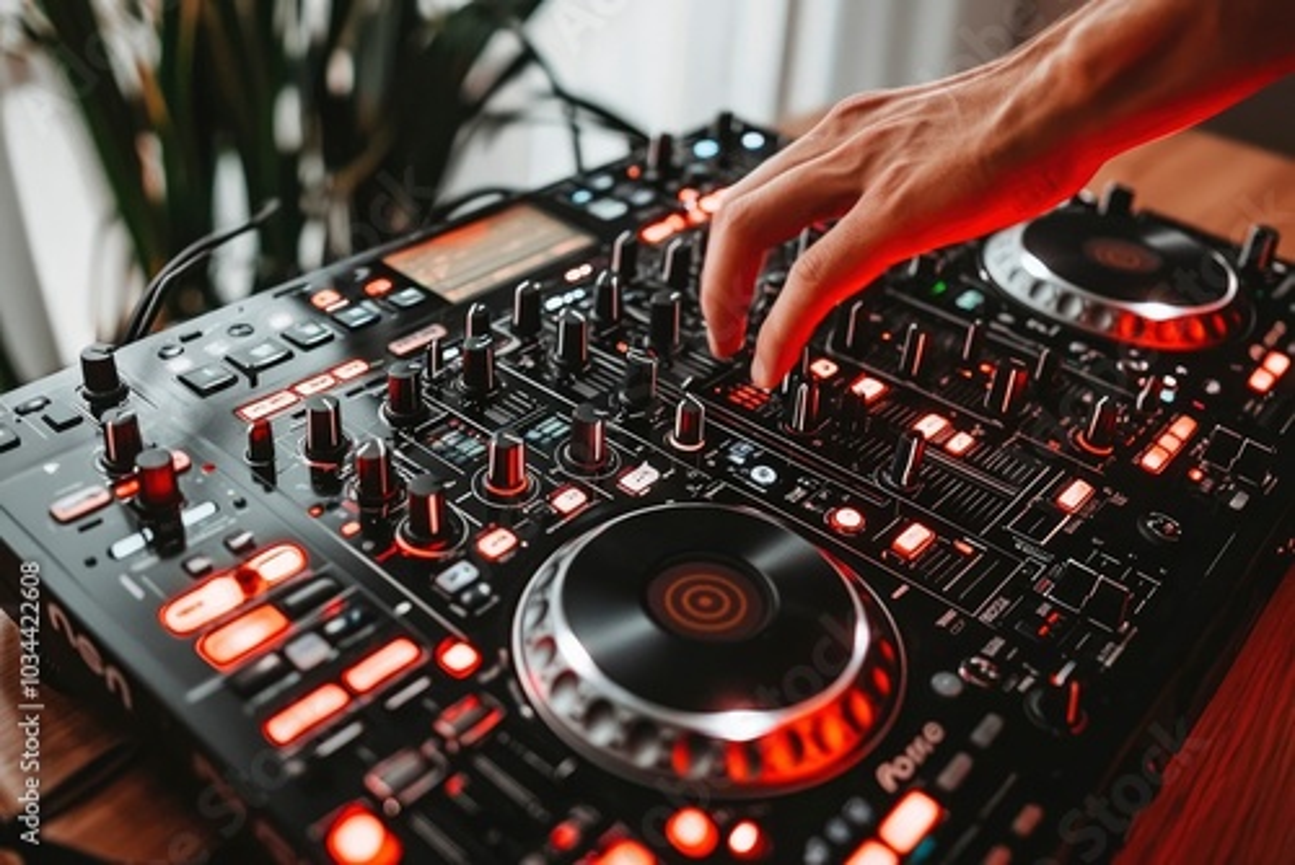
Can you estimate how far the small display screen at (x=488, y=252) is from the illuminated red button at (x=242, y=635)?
About 259 mm.
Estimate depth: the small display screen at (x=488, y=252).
About 828 mm.
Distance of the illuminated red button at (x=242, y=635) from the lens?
About 621 mm.
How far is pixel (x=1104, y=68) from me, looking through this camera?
About 695 mm.
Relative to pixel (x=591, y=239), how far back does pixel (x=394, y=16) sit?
About 209 mm.
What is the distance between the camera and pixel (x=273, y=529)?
About 659 mm.
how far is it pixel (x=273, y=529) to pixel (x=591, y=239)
About 244 mm.
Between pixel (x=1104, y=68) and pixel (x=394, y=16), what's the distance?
About 481 mm.
